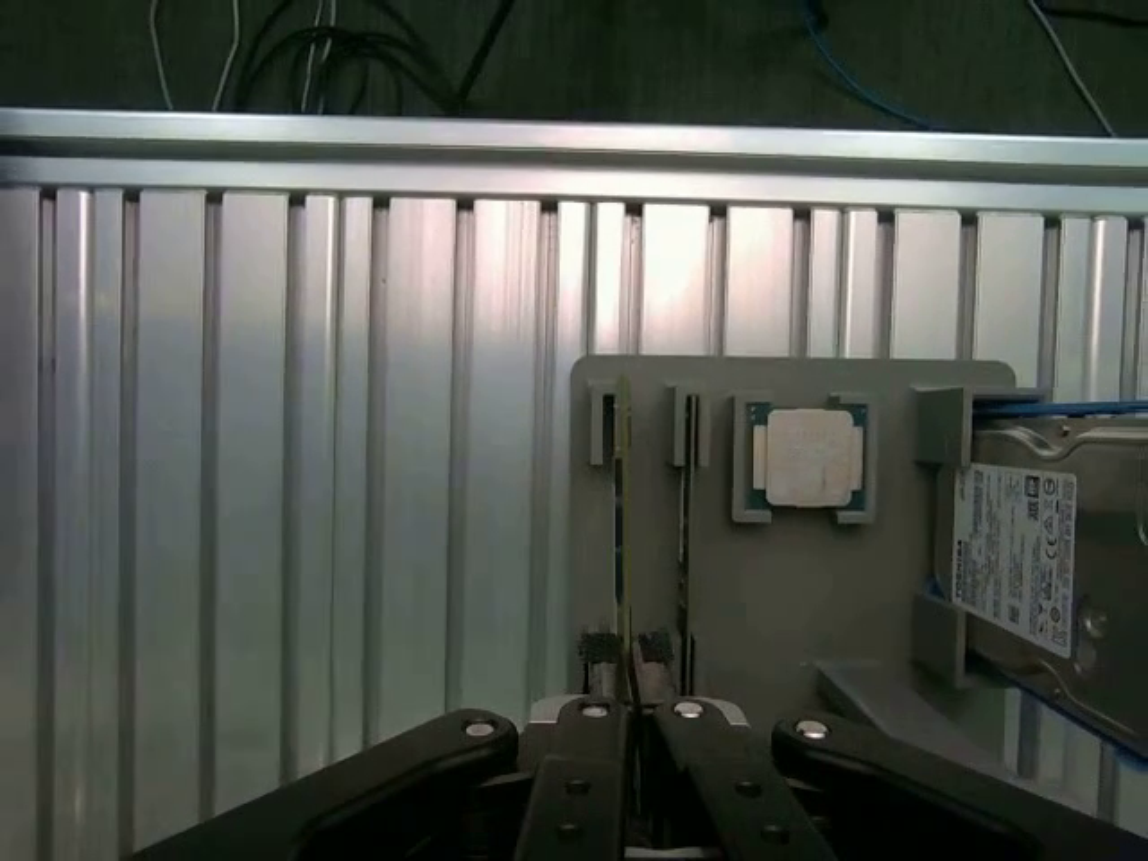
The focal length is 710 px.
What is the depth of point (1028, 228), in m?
0.334
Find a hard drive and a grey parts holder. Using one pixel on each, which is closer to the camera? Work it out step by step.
Hard drive: pixel (1032, 555), depth: about 25.2 cm
Grey parts holder: pixel (790, 612), depth: about 32.9 cm
Depths: 25.2 < 32.9
Closer: hard drive
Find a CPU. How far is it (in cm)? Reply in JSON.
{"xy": [804, 456], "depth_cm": 31.4}
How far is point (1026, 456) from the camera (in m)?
0.259
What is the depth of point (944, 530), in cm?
31.3
